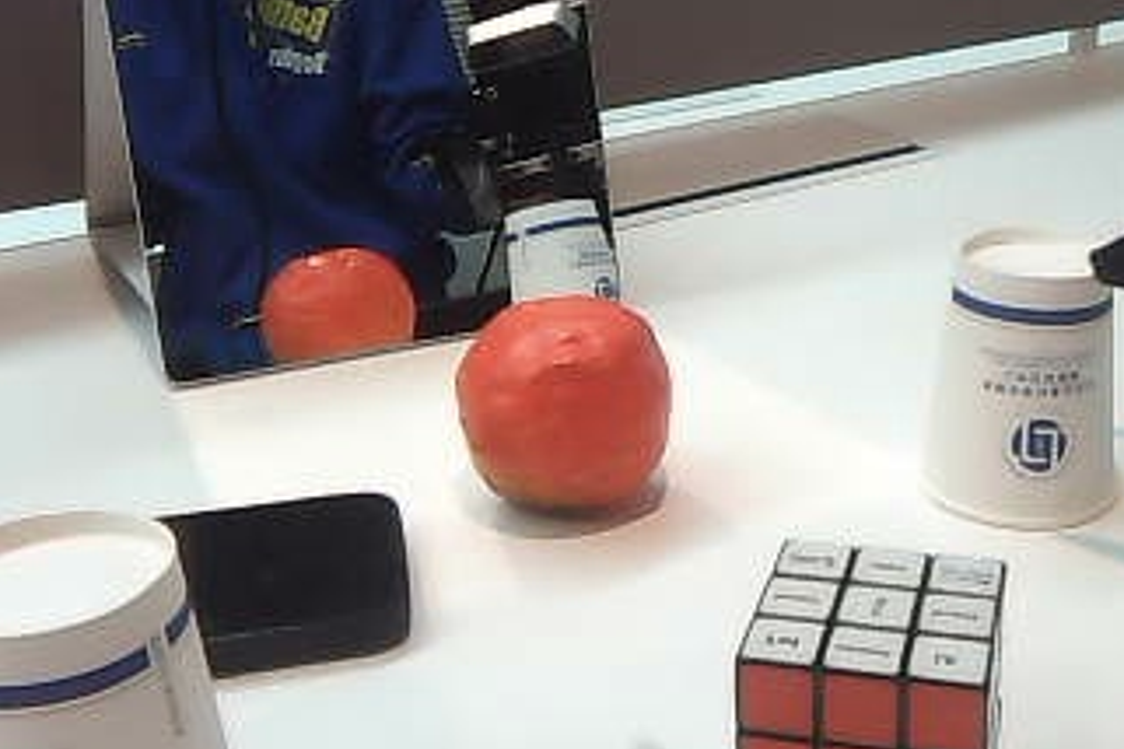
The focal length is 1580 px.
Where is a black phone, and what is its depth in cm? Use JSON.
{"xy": [295, 579], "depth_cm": 47.3}
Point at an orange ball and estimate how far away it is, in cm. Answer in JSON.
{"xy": [337, 299], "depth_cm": 65.4}
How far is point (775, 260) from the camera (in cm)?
77.7
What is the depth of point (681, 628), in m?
0.47
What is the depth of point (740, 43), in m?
1.03
